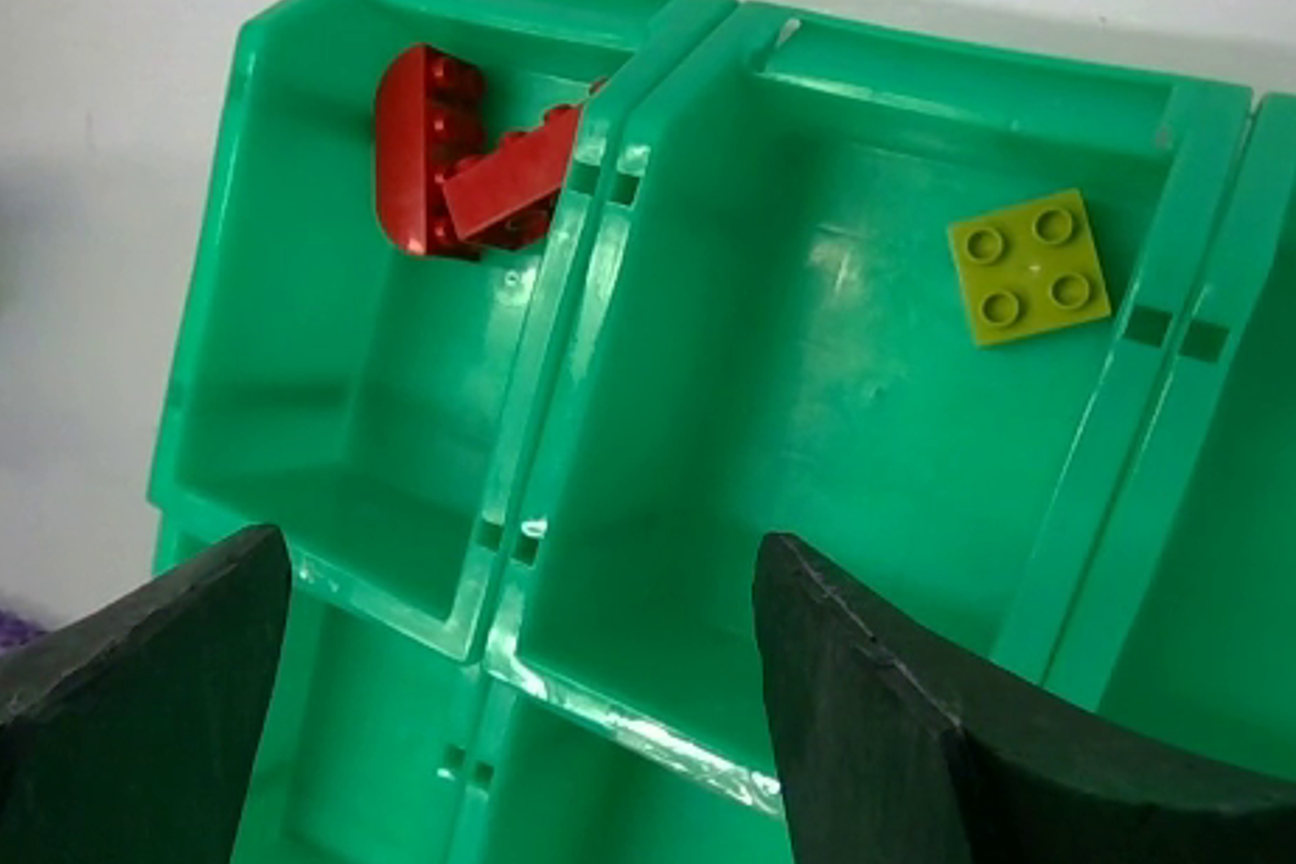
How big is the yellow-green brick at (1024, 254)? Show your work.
Real span: about 3.1 cm
Opposite edges: (1012, 206), (1044, 331)
Apparent span = sqrt((1044 - 1012)^2 + (331 - 206)^2) = 129 px
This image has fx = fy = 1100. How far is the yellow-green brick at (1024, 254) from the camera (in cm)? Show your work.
Depth = focal length * real span / apparent span = 1100 * 3.1 / 129 = 26.4 cm
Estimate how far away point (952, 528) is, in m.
0.296
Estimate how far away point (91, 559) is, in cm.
46.7
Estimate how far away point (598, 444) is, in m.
0.269
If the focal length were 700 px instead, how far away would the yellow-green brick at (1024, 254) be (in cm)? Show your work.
Depth = focal length * real span / apparent span = 700 * 3.1 / 129 = 16.8 cm
